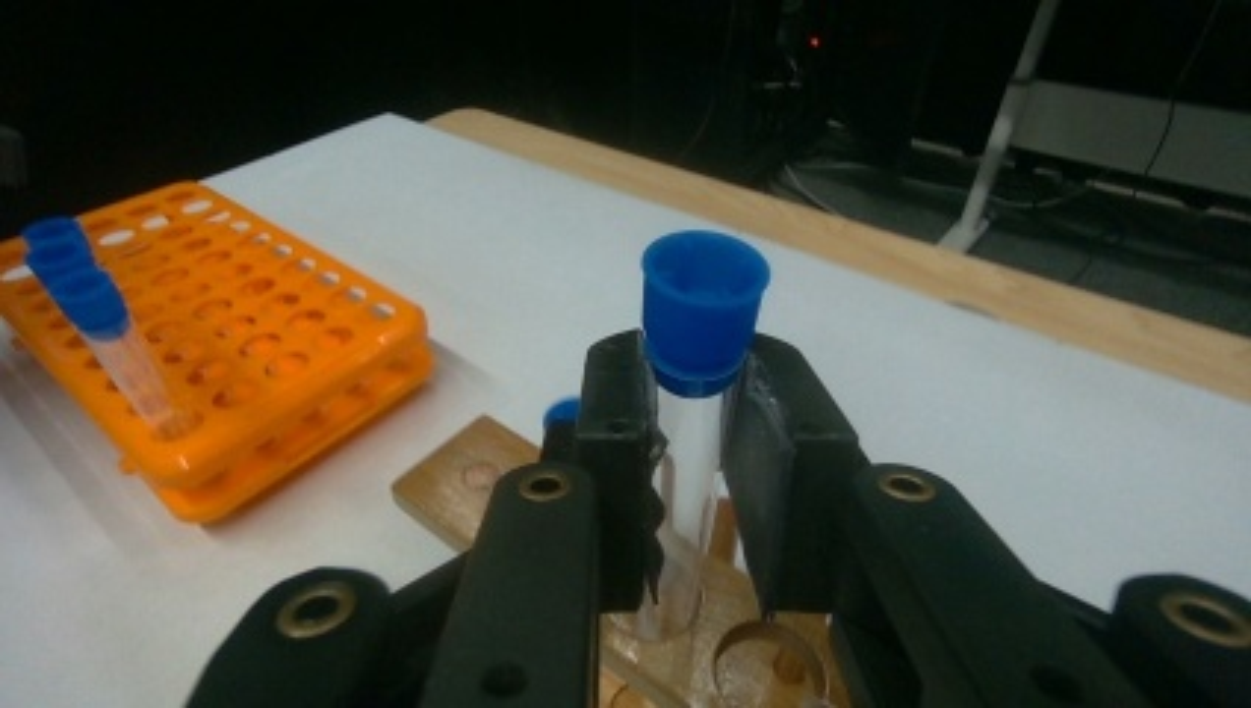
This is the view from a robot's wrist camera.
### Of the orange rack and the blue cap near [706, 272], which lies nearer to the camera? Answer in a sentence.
The nearer to the camera, of the orange rack and the blue cap near [706, 272], is the blue cap.

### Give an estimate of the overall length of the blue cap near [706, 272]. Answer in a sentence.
Lengthwise, the blue cap near [706, 272] comes in at around 2.1 cm.

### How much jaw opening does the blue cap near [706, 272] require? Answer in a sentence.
The true width of the blue cap near [706, 272] is 1.3 cm.

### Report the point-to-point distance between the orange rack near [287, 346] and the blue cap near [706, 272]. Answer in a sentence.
distance from the orange rack near [287, 346] to the blue cap near [706, 272] is roughly 25.4 cm

